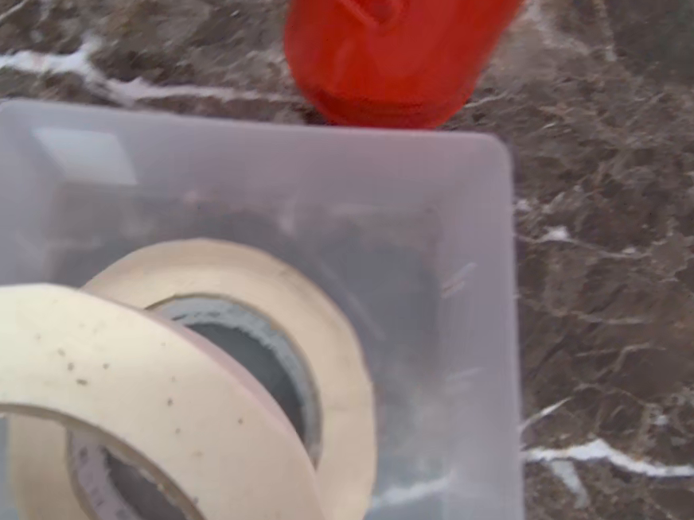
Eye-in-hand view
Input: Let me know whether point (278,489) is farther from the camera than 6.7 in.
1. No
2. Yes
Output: 1
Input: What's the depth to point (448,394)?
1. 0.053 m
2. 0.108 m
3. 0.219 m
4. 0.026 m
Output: 3
